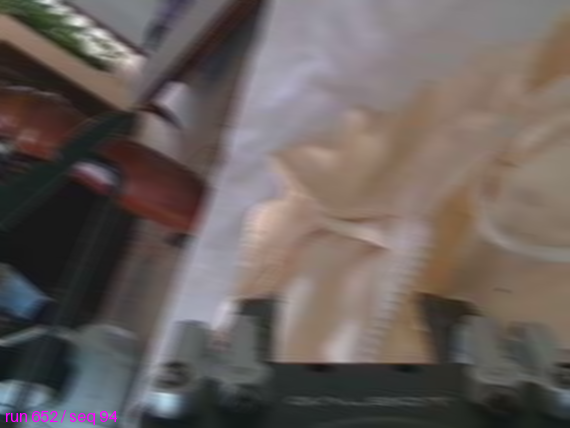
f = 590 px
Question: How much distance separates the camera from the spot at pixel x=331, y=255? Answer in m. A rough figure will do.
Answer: 0.3

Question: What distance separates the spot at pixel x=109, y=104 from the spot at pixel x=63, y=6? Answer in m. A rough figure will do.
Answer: 0.9

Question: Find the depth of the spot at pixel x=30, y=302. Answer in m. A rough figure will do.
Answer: 3.1

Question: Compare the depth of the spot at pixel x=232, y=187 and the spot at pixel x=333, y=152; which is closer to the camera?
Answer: spot at pixel x=333, y=152

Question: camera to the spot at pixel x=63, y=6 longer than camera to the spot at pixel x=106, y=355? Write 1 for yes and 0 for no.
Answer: 1

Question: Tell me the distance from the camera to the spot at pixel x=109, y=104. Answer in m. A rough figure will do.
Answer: 5.3

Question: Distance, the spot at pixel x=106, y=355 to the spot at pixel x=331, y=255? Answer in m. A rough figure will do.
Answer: 2.1

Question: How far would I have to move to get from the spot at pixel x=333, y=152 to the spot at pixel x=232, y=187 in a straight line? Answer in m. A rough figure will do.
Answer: 0.3

